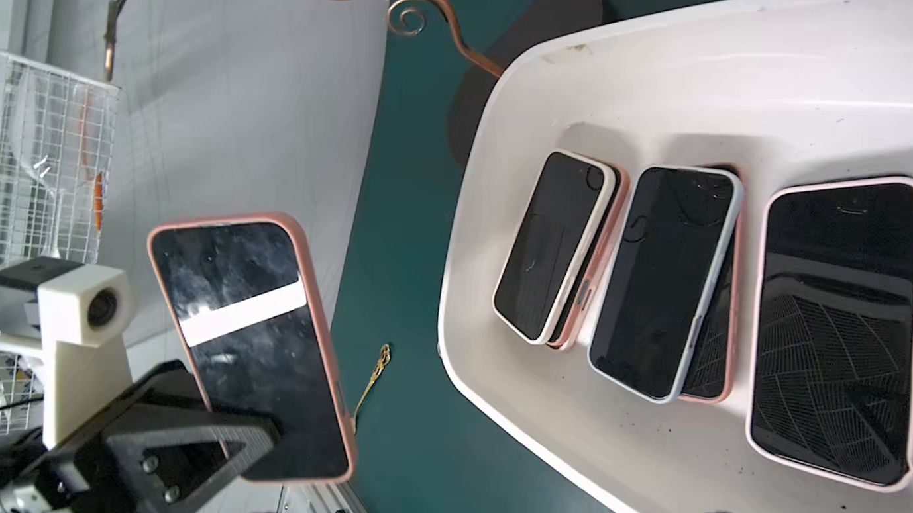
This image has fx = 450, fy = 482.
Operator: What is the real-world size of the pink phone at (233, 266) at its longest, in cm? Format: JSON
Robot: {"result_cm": 13.4}
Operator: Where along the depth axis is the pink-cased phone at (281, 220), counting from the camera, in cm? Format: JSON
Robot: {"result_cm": 20.3}
